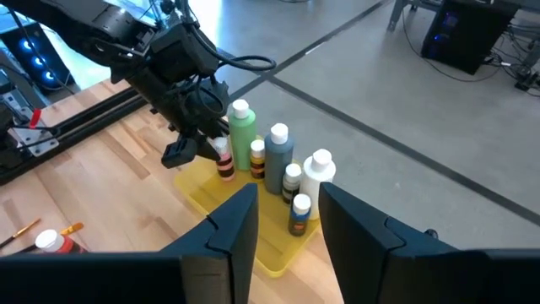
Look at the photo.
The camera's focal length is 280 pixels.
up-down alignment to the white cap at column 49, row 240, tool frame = down by 20.2 cm
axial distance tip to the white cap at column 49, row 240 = 22.0 cm
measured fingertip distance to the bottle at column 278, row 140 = 33.3 cm
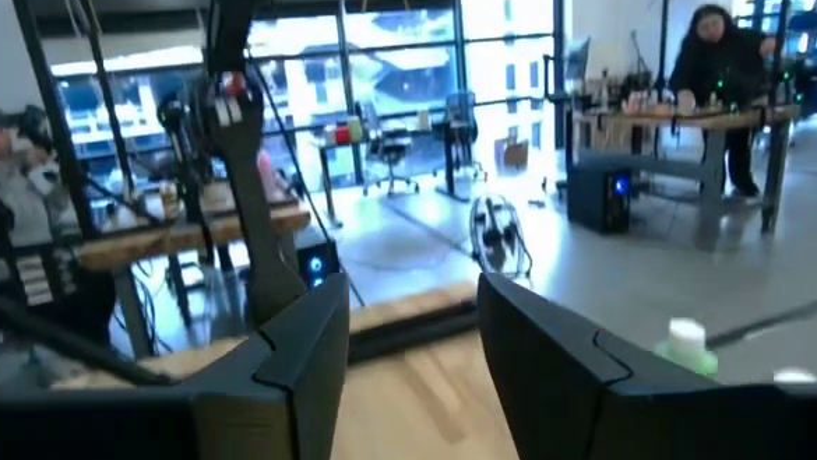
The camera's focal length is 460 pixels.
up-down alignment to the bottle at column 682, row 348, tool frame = down by 19.2 cm
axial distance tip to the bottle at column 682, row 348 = 23.5 cm
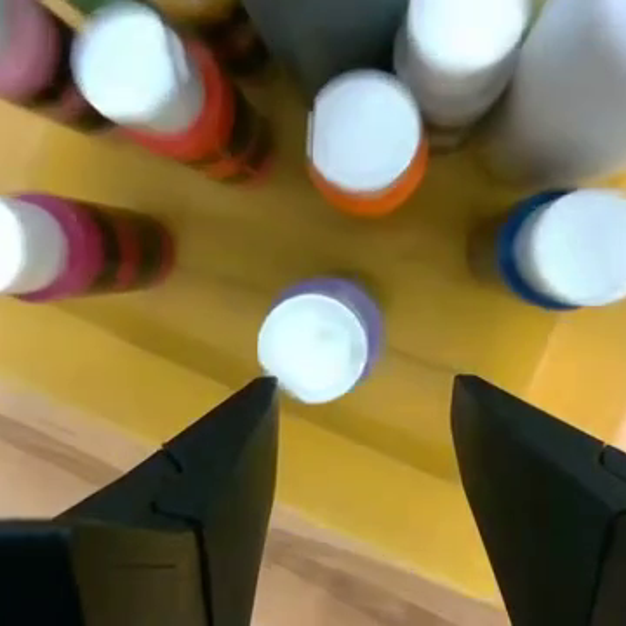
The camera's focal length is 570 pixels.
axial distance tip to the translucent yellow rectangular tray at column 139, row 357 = 13.0 cm
